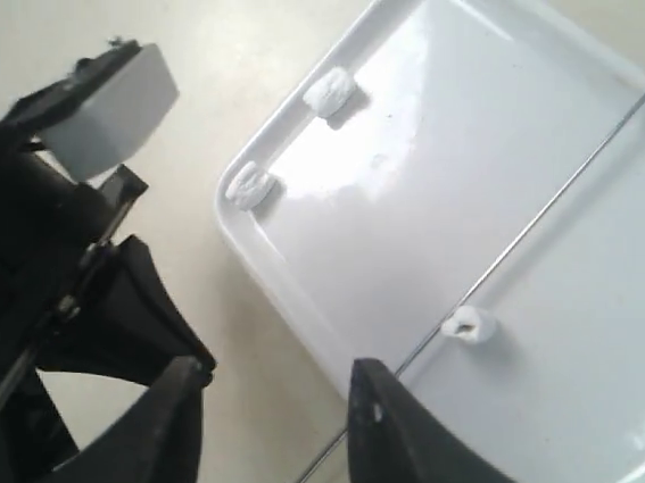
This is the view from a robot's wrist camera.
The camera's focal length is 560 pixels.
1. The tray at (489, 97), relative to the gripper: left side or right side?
Pretty sure it's right.
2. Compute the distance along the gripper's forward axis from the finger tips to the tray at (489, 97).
18.2 centimetres in the pointing direction.
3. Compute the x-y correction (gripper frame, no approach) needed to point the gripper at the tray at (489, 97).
The gripper should go 10.5 centimetres right and 4.5 centimetres up.
